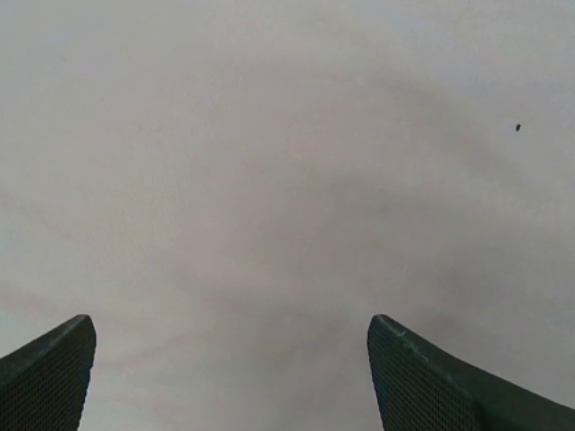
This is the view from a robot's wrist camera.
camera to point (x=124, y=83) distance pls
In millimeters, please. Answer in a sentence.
Looking through the camera, point (x=124, y=83) is about 273 mm away.
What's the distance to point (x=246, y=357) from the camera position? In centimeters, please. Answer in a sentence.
The camera sees point (x=246, y=357) at a depth of 23.7 cm.
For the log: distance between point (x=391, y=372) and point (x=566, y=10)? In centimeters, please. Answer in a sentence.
distance from point (x=391, y=372) to point (x=566, y=10) is roughly 15.6 cm
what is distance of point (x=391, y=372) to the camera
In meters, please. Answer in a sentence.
The distance between the lens and point (x=391, y=372) is 0.129 m.
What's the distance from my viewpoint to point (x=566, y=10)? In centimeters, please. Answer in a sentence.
Along the camera's viewing axis, point (x=566, y=10) is 20.9 cm out.
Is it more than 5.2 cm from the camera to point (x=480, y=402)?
yes
